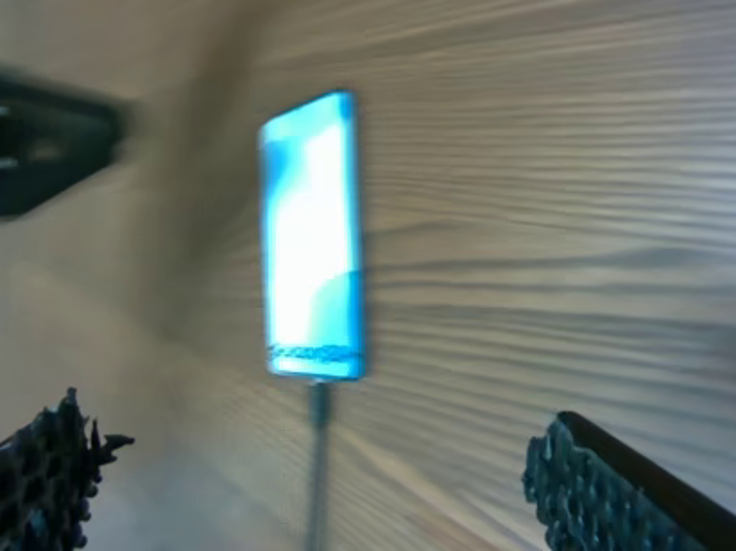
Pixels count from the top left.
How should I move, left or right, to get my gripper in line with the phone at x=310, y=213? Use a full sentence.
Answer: Relative to the end effector, the phone at x=310, y=213 falls on the left.
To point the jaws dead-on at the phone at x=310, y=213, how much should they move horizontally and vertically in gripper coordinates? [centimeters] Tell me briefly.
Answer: Move 1.4 cm to the left and 6.0 cm down.
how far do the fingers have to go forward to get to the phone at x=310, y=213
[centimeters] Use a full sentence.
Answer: Measured along the approach axis, the fingertips are short of the phone at x=310, y=213 by 23.2 cm.
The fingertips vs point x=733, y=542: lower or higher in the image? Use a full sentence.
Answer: The fingertips are higher in the image.
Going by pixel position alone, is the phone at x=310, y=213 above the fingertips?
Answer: Yes.
